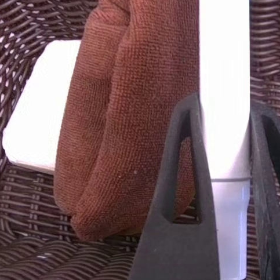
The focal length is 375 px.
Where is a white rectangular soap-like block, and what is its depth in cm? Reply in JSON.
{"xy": [43, 109], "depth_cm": 22.7}
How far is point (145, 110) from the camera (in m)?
0.16
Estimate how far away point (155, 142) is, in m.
0.17
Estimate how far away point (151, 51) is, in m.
0.15
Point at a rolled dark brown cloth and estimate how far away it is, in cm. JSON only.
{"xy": [127, 96], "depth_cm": 15.6}
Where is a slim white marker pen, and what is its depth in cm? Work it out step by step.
Position in the image: (222, 28)
Edges: (199, 97), (249, 96)
Span in pixels = √((249 - 199)² + (97 - 96)²) = 50 px
Real span ≈ 1.7 cm
Depth = focal length × real span / span in pixels = 375 × 1.7 / 50 = 12.8 cm
